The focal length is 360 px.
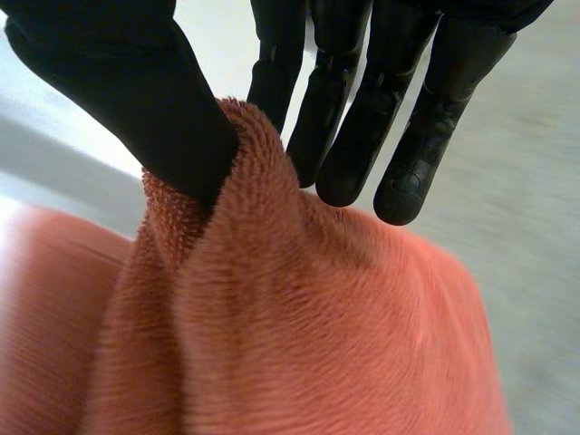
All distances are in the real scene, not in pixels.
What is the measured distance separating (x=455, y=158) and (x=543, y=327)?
317 mm

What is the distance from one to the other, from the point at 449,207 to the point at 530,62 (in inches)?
11.80

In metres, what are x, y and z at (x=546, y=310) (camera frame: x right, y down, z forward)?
(0.374, 0.138, 0.508)

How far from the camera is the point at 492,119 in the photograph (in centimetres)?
64.9

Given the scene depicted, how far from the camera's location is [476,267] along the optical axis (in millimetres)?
584

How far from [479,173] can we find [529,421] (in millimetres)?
385

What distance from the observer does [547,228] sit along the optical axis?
54.0cm

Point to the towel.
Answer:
(271, 298)

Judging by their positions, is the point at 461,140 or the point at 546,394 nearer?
the point at 546,394

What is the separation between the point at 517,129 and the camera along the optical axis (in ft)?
2.02

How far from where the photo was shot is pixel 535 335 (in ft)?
1.66

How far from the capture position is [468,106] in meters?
0.69

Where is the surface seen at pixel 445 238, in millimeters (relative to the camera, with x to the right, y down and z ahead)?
(281, 43, 630)

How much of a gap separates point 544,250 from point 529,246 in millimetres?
19

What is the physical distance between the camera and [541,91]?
61.1cm

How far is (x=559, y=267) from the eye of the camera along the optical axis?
20.28 inches

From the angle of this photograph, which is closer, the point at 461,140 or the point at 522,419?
the point at 522,419
